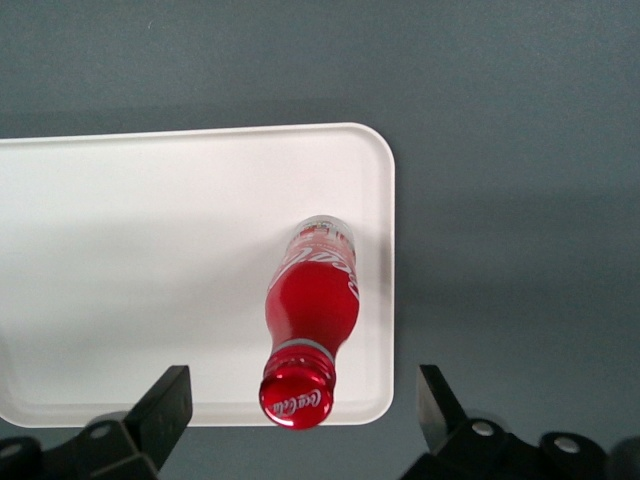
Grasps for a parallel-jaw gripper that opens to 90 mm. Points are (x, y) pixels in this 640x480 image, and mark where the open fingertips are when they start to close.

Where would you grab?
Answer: [[245, 333], [362, 344]]

